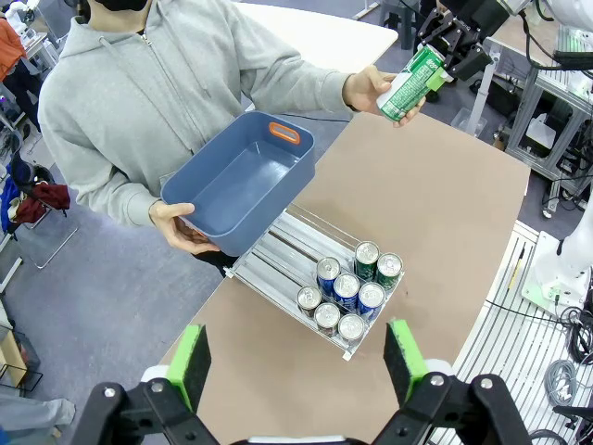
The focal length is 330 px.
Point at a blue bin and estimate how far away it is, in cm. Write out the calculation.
Pixel: (250, 171)
Edges: (196, 228), (290, 123)
Span in pixels = √((290 - 196)² + (228 - 123)²) = 141 px
Real span ≈ 28.9 cm
Depth = focal length × real span / span in pixels = 330 × 28.9 / 141 = 67.6 cm
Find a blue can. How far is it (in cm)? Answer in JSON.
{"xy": [328, 266], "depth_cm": 67.9}
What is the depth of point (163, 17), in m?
0.52
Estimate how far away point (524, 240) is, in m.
0.91
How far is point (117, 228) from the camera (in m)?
2.09
